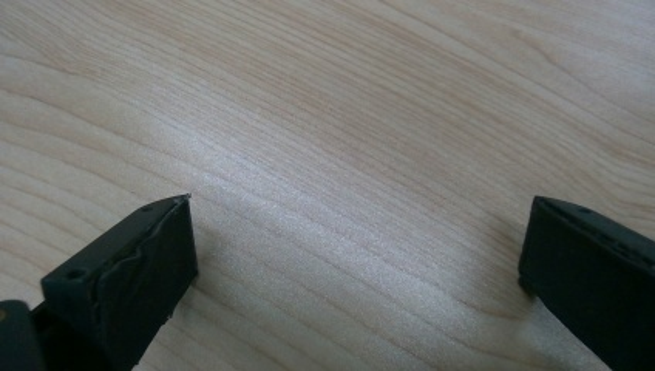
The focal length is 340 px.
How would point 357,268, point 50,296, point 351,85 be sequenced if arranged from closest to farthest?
point 50,296 → point 357,268 → point 351,85

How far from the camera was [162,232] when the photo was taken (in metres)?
0.070

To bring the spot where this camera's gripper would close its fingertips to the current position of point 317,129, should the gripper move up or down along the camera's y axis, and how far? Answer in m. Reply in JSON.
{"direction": "up", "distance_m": 0.025}

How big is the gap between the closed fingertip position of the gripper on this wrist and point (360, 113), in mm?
31

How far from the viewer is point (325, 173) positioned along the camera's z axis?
0.107 m

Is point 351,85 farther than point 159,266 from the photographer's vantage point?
Yes

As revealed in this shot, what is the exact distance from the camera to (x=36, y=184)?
105mm

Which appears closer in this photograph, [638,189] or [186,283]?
[186,283]

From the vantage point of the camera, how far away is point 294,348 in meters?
0.090

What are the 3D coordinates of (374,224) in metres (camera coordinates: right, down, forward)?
(0.014, 0.012, 0.102)

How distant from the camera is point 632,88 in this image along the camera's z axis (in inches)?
4.62

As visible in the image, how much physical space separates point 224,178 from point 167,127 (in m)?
0.028

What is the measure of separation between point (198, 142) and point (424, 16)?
96 millimetres

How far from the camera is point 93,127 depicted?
0.366 feet

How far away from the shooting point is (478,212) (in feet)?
0.338

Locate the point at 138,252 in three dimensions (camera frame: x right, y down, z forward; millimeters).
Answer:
(-36, 13, 63)

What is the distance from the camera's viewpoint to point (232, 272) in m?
0.097

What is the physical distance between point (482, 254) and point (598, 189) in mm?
45

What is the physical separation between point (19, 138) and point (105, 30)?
4.9 cm

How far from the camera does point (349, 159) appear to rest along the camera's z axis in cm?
10.8

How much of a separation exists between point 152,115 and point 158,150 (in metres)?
0.014

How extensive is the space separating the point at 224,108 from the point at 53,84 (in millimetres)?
62

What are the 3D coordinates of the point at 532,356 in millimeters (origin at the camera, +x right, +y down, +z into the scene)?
(56, 46, 90)

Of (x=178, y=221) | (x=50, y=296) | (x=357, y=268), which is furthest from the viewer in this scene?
(x=357, y=268)

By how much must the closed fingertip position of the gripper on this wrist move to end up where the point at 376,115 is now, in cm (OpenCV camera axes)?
(0.8, -3.0, 0.1)

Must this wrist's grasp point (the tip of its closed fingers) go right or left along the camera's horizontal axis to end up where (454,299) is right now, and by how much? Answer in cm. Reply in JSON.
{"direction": "right", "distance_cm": 2.7}

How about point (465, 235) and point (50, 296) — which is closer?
point (50, 296)
